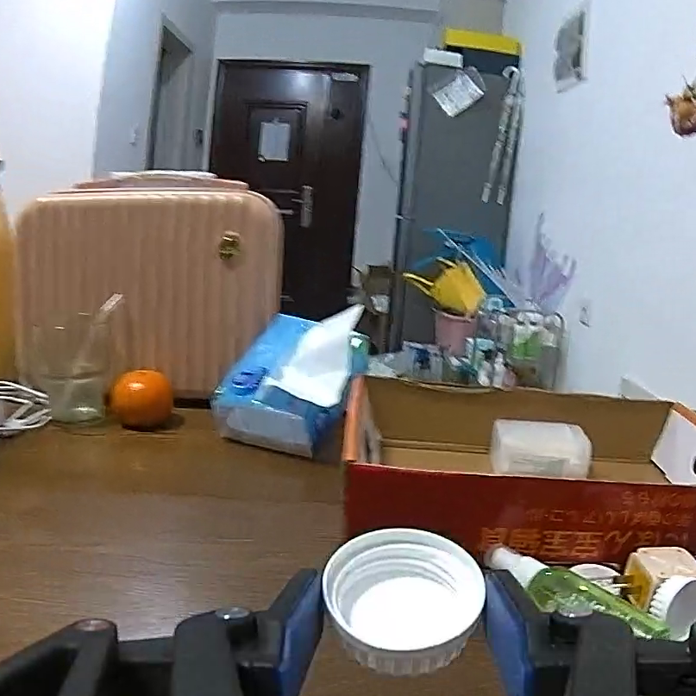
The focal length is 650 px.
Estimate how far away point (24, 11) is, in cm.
212.3
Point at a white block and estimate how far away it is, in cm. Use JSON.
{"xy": [539, 448], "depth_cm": 56.8}
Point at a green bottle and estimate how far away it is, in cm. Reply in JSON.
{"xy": [590, 592], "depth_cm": 35.0}
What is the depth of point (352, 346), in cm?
60.5
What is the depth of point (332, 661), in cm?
32.1
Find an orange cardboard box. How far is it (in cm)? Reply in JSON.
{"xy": [547, 511], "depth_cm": 41.2}
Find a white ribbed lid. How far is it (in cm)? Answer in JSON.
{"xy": [405, 597], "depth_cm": 15.4}
